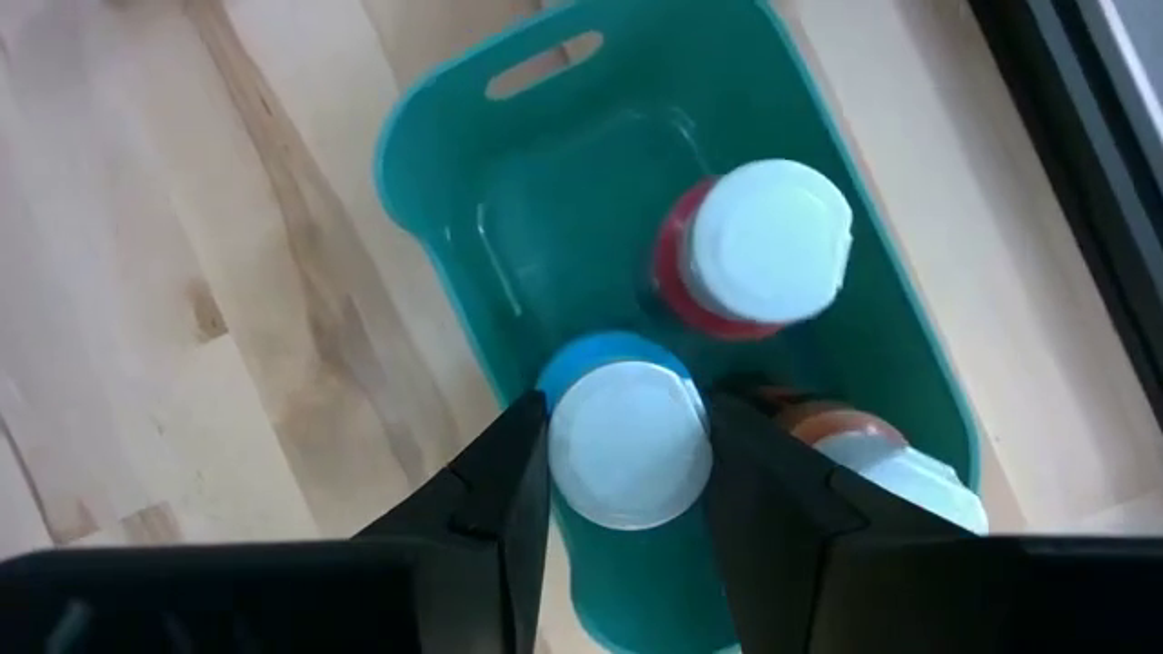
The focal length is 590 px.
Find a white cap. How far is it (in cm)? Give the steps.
Pixel: (627, 424)
Edges: (630, 362), (630, 529)
Size in pixels = 529 − 362 = 167 px
Actual size ≈ 2.7 cm
Distance = focal length × actual size / size in pixels = 590 × 2.7 / 167 = 9.5 cm
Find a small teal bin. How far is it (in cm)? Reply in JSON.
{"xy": [531, 180], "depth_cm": 19.7}
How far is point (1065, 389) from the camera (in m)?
0.196
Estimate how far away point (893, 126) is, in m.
0.196
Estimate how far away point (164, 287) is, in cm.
20.2
